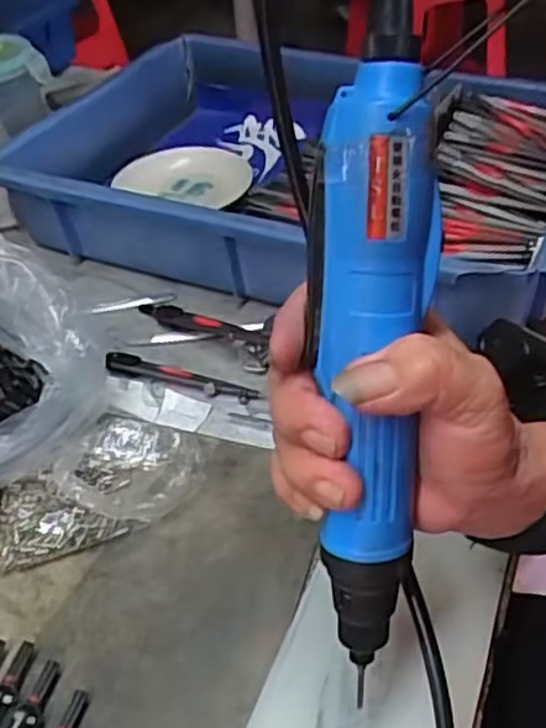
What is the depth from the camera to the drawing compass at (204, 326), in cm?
52.6
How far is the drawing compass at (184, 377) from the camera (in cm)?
49.4
